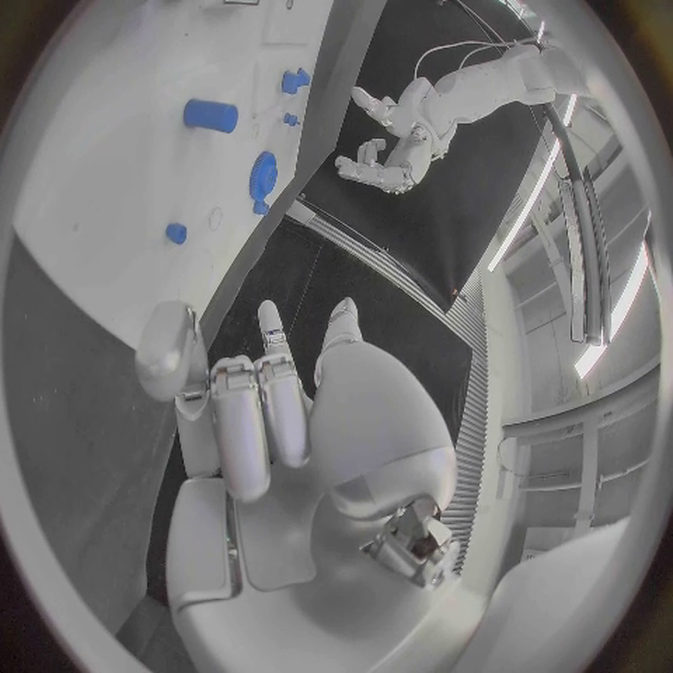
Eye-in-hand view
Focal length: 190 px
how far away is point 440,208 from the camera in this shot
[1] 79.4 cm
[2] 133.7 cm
[1] 79.4 cm
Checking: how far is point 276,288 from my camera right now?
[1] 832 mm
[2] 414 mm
[1] 832 mm
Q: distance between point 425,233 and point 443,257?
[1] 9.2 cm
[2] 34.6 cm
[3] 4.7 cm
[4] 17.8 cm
[4] 17.8 cm
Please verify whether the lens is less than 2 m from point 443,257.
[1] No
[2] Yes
[2] Yes
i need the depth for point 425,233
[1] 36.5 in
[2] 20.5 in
[1] 36.5 in
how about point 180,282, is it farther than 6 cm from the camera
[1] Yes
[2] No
[1] Yes
